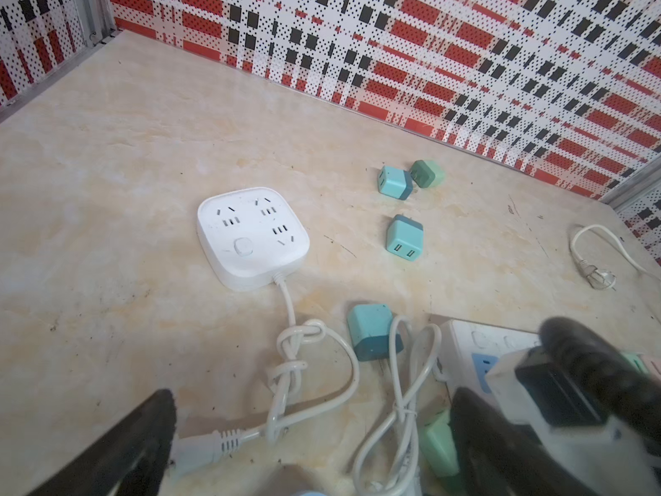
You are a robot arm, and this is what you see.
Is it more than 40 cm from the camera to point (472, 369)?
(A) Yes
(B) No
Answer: B
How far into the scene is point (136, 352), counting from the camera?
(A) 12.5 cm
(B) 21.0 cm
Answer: B
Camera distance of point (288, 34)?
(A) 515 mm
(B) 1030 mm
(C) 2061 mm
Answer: A
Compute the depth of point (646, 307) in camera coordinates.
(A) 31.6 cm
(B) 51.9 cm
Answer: B
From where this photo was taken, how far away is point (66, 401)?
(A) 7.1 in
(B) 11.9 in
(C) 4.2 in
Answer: A
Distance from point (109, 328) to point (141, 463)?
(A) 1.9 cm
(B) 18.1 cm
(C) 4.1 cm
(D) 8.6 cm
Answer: B
